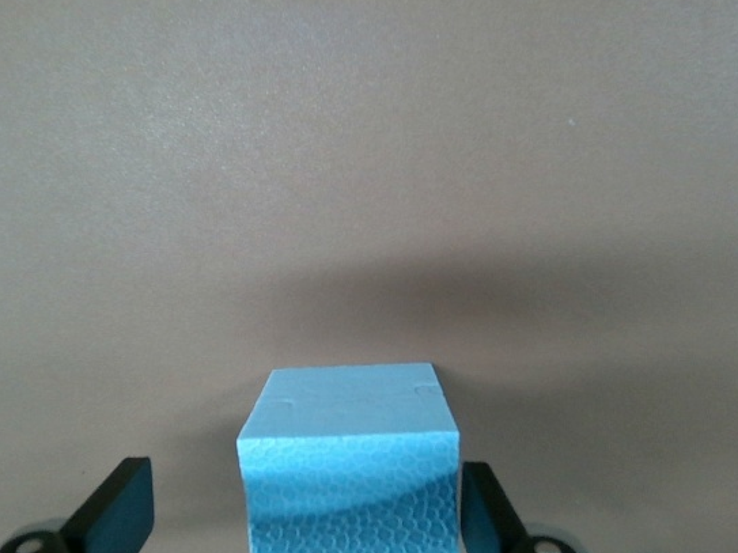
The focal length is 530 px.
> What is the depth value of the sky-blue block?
13.2 centimeters
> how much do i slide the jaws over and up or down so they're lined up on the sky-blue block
right 1.2 centimeters and up 2.1 centimeters
